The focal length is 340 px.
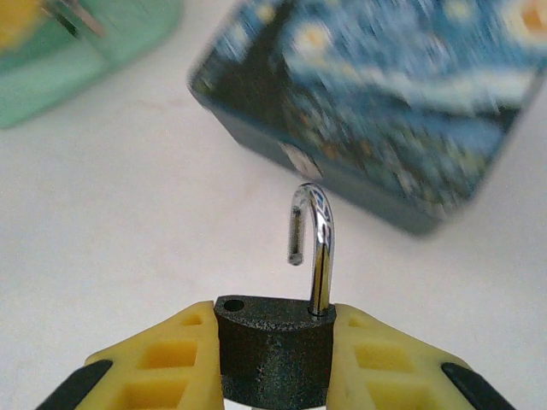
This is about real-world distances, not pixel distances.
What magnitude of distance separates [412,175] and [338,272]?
94mm

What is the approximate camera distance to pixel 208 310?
0.286 ft

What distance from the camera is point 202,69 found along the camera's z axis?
21.0cm

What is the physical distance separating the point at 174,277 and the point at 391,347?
213 mm

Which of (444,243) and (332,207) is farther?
(332,207)

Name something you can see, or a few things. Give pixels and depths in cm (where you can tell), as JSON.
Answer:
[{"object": "padlock", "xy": [273, 363], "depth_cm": 7.6}, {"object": "shackle", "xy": [317, 248]}]

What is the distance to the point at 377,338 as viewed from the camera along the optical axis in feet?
0.240

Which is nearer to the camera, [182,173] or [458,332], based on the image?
[458,332]

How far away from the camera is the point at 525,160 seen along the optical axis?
0.698 feet

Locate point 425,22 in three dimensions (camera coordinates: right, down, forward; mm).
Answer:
(81, -96, 175)

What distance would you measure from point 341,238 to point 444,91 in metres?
0.110

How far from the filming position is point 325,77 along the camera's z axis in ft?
0.601

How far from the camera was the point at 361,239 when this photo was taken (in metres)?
0.227

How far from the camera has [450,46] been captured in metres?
0.167

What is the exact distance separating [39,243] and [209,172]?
175 millimetres

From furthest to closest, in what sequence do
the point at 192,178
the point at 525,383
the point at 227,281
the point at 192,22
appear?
the point at 192,22 → the point at 192,178 → the point at 227,281 → the point at 525,383

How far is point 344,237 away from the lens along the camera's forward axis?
231 millimetres

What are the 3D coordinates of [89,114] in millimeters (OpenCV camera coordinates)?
(-182, -91, 332)
